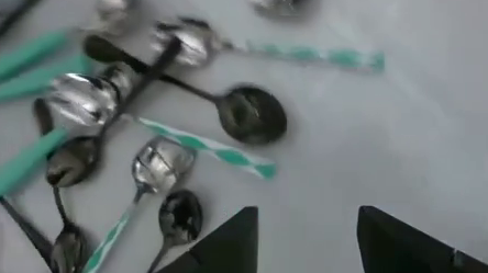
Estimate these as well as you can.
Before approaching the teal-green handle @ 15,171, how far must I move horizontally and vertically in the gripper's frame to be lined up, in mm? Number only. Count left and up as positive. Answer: (+238, -64)
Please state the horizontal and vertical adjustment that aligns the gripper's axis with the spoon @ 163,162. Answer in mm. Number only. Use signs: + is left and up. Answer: (+99, -47)
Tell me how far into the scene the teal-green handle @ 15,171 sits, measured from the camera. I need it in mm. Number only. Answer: 311
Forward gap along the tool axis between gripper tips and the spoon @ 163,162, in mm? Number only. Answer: 170
